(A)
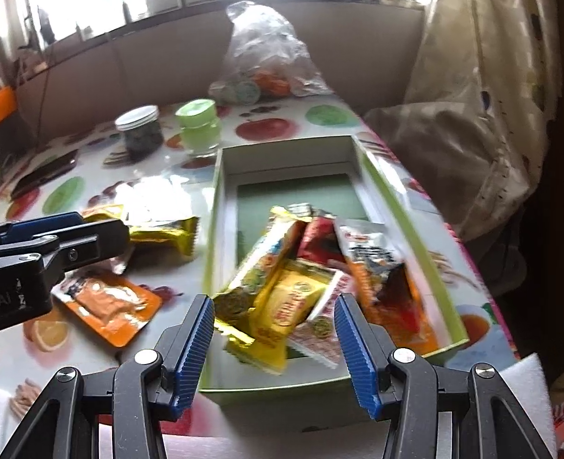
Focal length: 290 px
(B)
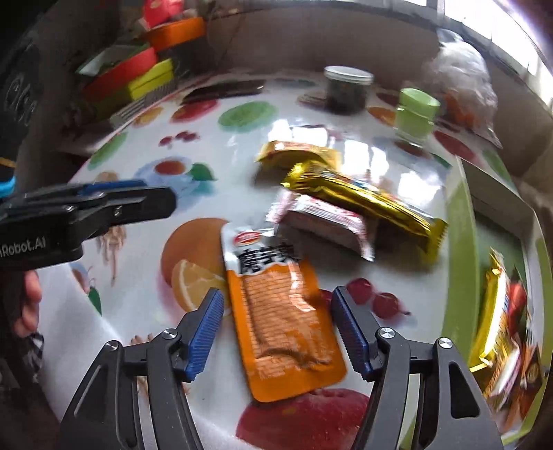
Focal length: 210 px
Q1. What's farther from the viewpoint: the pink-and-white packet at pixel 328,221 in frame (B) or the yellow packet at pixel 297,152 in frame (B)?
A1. the yellow packet

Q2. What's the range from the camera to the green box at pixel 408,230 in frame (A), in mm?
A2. ~197 mm

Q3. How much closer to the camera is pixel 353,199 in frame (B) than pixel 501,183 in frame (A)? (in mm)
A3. 297 mm

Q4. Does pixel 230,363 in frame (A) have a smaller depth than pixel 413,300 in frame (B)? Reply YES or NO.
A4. NO

